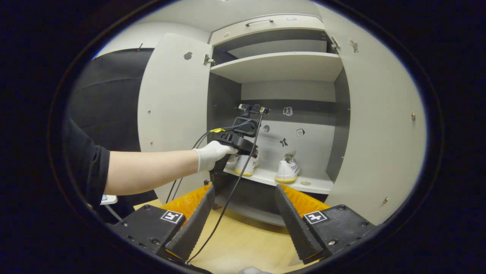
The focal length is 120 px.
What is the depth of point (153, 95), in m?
0.25
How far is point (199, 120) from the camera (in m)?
0.41
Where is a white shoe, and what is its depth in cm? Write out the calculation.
Location: (248, 170)
Edges: (236, 162), (254, 168)
Span in pixels = √((254 − 236)² + (168 − 162)²) = 19 px
Physical span ≈ 6.4 cm
Distance = focal length × physical span / span in pixels = 120 × 6.4 / 19 = 40.4 cm
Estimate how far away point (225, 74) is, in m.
0.46
